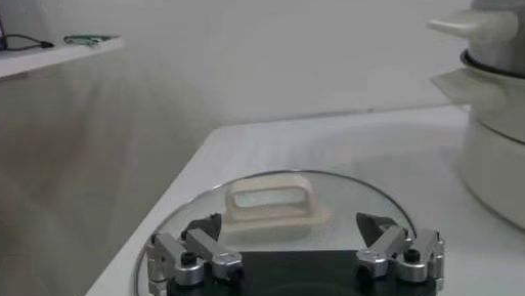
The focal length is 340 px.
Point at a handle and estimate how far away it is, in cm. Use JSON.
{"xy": [484, 28], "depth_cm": 27.0}
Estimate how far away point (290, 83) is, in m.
0.681
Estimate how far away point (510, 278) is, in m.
0.268
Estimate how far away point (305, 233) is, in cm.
34.9
